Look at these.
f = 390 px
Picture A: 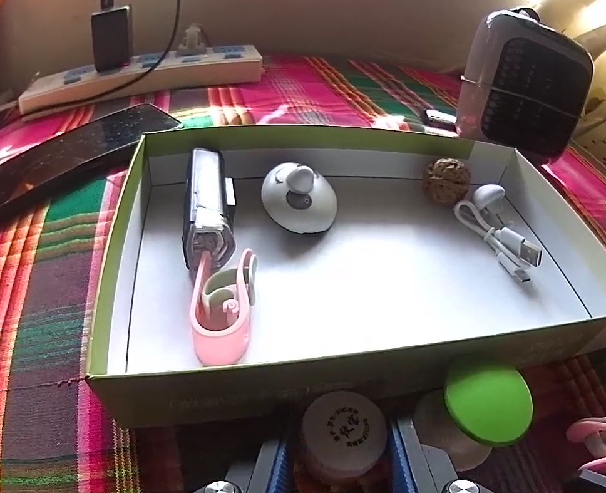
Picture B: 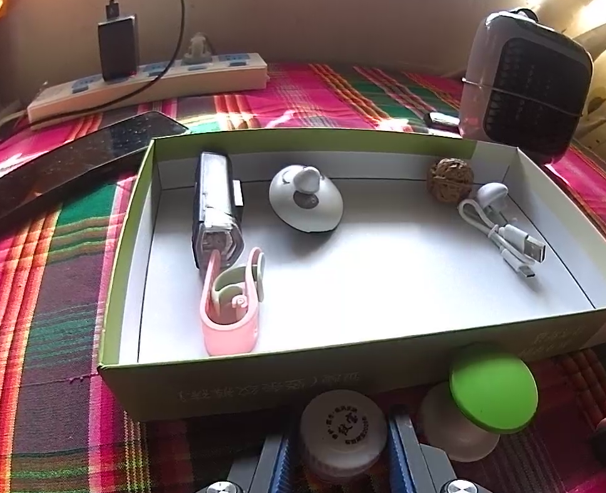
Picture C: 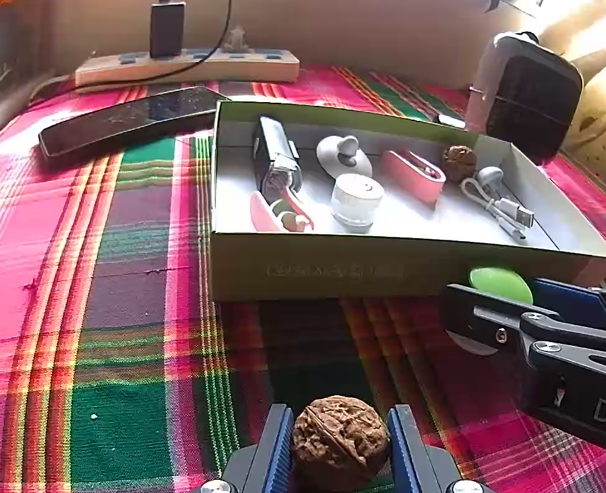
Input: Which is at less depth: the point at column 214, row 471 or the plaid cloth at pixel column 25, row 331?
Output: point at column 214, row 471
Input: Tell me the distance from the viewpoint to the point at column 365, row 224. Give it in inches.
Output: 8
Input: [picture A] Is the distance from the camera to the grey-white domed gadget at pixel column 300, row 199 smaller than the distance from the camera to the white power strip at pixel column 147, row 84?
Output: Yes
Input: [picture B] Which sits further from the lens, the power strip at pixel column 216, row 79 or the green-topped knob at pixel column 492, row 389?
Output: power strip
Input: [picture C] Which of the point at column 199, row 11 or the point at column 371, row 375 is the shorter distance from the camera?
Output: point at column 371, row 375
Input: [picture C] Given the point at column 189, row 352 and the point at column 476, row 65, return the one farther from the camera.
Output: point at column 476, row 65
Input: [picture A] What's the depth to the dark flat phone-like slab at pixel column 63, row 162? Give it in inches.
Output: 8
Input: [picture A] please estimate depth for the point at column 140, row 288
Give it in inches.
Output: 6
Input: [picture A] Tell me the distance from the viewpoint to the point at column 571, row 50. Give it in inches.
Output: 9
